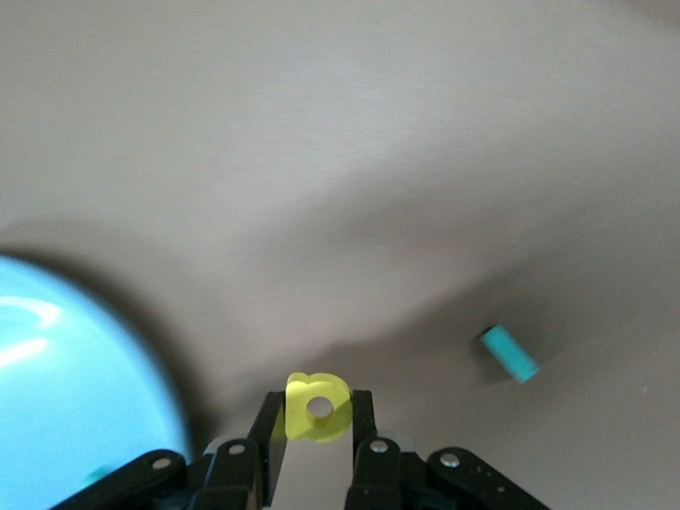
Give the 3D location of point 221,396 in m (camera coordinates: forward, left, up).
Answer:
(0.202, 0.060, -0.068)

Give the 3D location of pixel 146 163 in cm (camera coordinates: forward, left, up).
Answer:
(18.5, 8.9, 4.4)

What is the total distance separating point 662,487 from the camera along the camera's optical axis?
0.189 meters

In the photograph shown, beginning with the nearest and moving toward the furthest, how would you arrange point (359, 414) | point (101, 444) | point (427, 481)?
point (427, 481) → point (359, 414) → point (101, 444)

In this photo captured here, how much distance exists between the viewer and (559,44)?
6.26 inches

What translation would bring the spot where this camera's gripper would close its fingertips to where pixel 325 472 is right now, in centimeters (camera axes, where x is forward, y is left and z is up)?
(4.1, -0.1, -4.4)

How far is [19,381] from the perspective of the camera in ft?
0.687

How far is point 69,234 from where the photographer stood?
19.4 centimetres

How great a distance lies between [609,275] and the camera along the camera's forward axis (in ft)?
0.571

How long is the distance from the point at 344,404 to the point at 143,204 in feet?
0.416

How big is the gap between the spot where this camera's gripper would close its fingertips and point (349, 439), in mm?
47

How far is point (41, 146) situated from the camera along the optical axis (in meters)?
0.188

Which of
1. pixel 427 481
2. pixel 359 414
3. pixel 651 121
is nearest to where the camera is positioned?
pixel 427 481

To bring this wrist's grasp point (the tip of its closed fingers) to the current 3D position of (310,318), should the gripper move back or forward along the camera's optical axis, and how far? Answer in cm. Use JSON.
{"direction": "forward", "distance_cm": 2.7}

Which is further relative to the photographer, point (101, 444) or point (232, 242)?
point (101, 444)

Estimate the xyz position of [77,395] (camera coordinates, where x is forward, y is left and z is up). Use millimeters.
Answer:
(207, 135, -69)

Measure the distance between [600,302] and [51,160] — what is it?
25.5 cm

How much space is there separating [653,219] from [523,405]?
0.319 ft

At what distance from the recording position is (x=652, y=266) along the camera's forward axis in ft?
0.563

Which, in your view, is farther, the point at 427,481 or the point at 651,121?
the point at 651,121

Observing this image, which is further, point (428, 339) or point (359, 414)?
point (428, 339)

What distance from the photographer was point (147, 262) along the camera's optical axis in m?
0.193

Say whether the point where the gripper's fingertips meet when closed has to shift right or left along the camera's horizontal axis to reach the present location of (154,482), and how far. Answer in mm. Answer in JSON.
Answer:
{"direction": "left", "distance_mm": 36}

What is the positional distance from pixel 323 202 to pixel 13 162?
147 millimetres

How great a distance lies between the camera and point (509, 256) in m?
0.177

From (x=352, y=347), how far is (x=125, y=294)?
0.366 feet

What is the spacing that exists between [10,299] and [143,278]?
0.220 feet
